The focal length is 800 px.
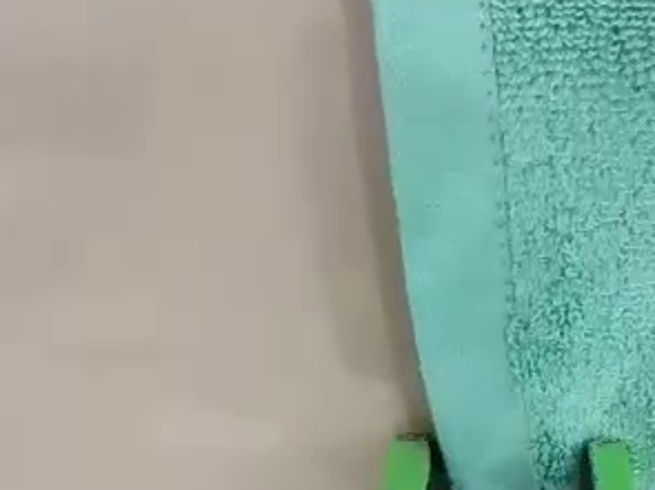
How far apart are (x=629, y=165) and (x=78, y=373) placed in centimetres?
11.3

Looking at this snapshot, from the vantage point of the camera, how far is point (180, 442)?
0.160 meters

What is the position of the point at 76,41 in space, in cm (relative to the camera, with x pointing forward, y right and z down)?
(13.3, -4.4, -3.5)

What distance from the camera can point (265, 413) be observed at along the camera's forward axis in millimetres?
153

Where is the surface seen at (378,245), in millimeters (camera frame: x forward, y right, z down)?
(136, 9, 0)

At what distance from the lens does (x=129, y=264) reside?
14.7 cm

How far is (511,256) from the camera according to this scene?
13.1cm

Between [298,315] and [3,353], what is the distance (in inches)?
2.64

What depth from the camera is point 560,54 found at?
11.8cm

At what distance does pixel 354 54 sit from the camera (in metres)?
0.125

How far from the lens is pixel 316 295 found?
0.465 ft

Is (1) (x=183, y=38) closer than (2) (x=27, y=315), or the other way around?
(1) (x=183, y=38)

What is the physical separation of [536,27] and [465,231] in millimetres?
36

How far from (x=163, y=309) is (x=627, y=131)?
0.088 metres

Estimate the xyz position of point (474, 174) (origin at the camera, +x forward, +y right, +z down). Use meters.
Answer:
(0.128, 0.023, -0.012)

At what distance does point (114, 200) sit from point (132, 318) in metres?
0.023

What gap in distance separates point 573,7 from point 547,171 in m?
0.027

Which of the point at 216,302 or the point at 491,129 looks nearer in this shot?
the point at 491,129

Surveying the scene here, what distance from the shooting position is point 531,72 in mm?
119

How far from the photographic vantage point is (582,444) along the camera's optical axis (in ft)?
0.466

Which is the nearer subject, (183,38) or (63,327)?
(183,38)
